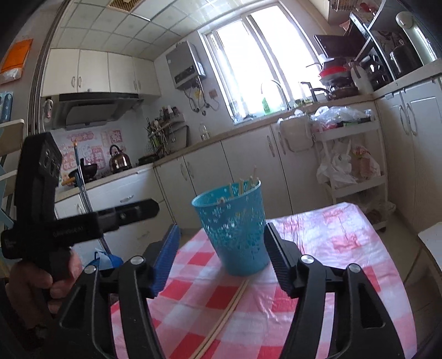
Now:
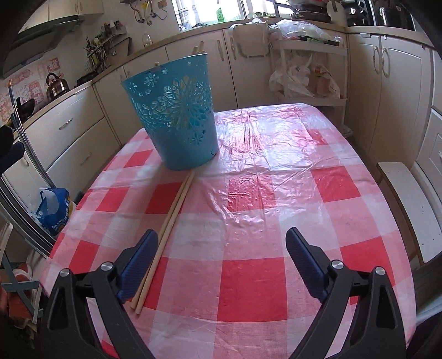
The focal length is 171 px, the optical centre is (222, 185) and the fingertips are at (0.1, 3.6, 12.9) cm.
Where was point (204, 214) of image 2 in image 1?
[252, 313]
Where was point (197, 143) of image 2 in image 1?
[252, 258]
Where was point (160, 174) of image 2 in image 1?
[220, 277]
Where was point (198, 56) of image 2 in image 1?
[253, 190]
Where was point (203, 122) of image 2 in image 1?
[258, 242]
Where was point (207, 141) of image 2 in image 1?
[260, 255]
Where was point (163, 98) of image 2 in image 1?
[227, 226]
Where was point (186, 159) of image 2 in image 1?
[243, 268]
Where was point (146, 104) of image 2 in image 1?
[214, 228]
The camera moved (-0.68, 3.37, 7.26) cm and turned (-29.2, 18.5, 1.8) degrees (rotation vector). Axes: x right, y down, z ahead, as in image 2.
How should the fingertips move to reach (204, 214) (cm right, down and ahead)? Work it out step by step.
Match in image 1: (252, 313)
Lens distortion: too large to triangulate
Depth by eye ~ 19.0 cm
Right of the camera = (x - centre x) * depth / focal length = (204 - 222) * 19.0 / 171 = -2.0 cm
Down from the camera = (y - centre y) * depth / focal length = (214 - 185) * 19.0 / 171 = 3.2 cm
From the fingertips = (right, down, depth) - fingertips = (-2.0, 3.2, 19.0) - (0.1, 3.6, 12.9) = (-2.1, -0.4, 6.1) cm
Between the fingers? no
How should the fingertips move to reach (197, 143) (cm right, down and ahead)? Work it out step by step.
Match in image 1: (252, 258)
Lens distortion: too large to triangulate
Depth by eye ~ 23.4 cm
Right of the camera ~ -3.5 cm
Down from the camera ~ -5.9 cm
From the fingertips = (right, down, depth) - fingertips = (-3.5, -5.9, 23.4) - (0.1, 3.6, 12.9) = (-3.6, -9.5, 10.5) cm
Between the fingers? no
